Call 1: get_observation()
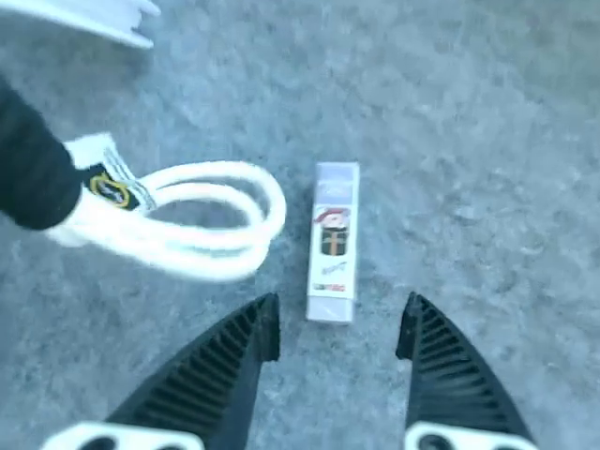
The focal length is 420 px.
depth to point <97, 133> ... 7 inches
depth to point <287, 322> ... 7 inches
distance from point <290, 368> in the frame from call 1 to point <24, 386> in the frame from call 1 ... 4 inches
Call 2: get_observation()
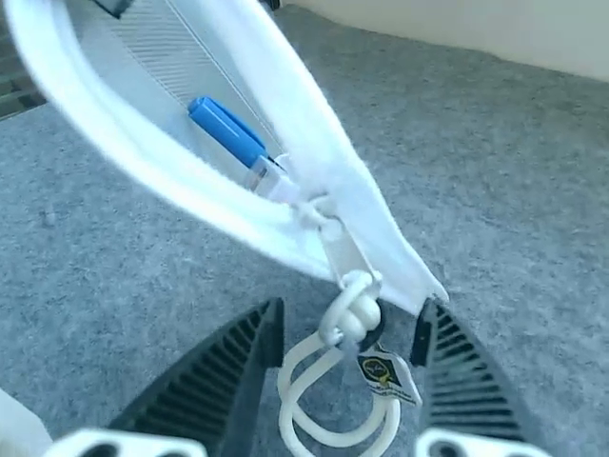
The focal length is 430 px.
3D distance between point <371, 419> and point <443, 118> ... 12 inches
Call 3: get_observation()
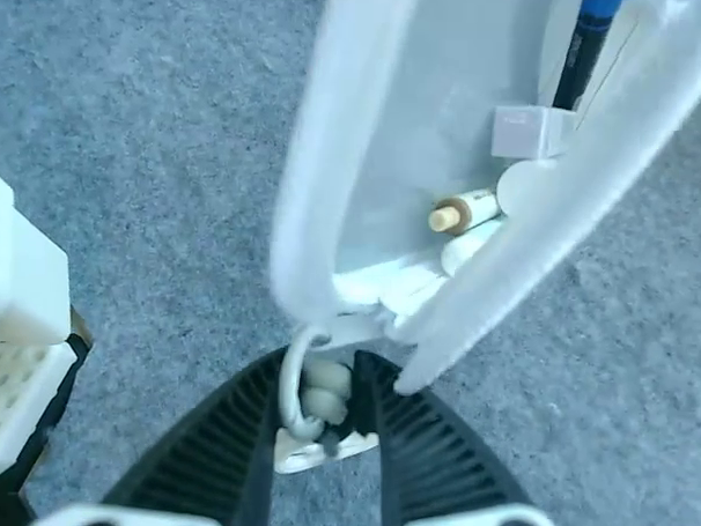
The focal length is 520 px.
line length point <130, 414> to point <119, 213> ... 4 inches
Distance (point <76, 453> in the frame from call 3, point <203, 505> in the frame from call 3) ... 7 inches
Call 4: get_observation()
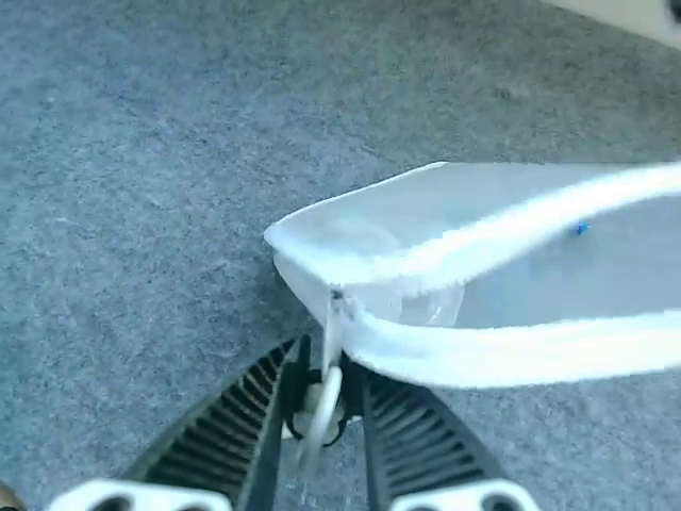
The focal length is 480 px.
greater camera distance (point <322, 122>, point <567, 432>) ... point <322, 122>
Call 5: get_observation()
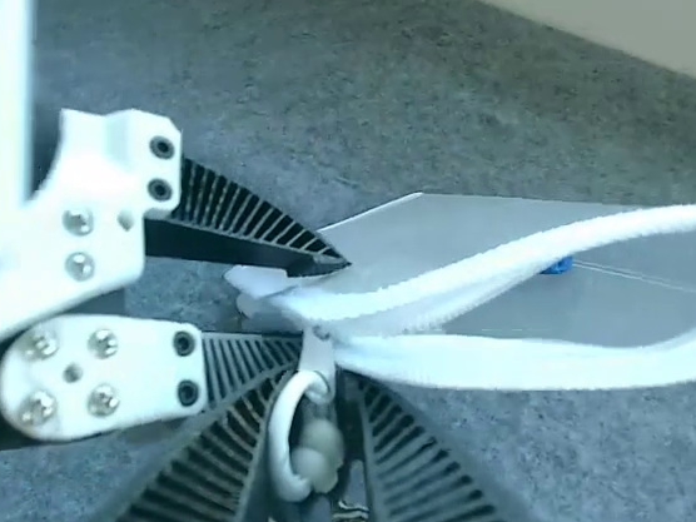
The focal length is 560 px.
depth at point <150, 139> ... 6 inches
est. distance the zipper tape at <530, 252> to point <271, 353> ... 3 inches
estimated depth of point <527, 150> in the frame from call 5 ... 15 inches
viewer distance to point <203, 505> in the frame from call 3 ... 3 inches
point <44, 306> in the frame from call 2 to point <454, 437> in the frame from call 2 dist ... 11 inches
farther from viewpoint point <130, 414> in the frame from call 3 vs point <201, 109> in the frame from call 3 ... point <201, 109> in the frame from call 3
